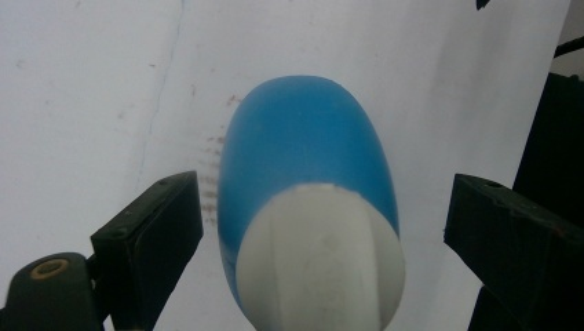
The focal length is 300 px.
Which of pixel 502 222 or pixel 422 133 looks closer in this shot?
pixel 502 222

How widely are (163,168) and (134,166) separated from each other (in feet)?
0.077

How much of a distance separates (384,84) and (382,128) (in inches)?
1.41

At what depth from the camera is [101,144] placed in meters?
0.240

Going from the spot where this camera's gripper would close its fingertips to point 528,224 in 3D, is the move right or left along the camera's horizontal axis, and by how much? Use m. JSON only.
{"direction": "right", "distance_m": 0.044}

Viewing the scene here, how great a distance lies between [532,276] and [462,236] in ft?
0.083

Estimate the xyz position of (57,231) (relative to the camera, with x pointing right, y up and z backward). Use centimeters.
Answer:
(-19.2, -5.3, -24.2)

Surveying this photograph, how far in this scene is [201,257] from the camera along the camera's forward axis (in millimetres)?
245

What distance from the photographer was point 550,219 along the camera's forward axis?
0.066 m

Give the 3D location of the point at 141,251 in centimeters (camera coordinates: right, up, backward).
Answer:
(-3.3, -1.9, -6.5)

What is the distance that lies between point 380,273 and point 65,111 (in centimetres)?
27.9

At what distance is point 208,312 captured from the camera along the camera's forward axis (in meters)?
0.247

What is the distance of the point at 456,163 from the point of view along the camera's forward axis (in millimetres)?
247

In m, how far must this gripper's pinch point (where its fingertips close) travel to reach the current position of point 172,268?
0.057

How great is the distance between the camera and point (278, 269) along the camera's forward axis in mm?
53

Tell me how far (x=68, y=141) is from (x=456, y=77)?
320mm

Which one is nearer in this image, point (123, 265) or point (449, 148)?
point (123, 265)

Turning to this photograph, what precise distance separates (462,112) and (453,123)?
0.44 inches

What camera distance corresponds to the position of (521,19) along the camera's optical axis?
0.242 meters

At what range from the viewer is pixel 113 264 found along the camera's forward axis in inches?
2.45

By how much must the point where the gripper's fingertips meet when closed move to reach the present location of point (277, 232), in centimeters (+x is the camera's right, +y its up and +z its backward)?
(-1.2, -0.5, 5.7)

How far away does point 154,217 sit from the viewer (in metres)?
0.072

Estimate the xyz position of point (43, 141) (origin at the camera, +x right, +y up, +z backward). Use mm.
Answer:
(-201, 20, -239)

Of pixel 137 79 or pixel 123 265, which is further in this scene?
pixel 137 79

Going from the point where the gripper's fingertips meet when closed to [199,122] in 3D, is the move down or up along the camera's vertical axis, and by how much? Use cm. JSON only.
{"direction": "up", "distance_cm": 4.3}
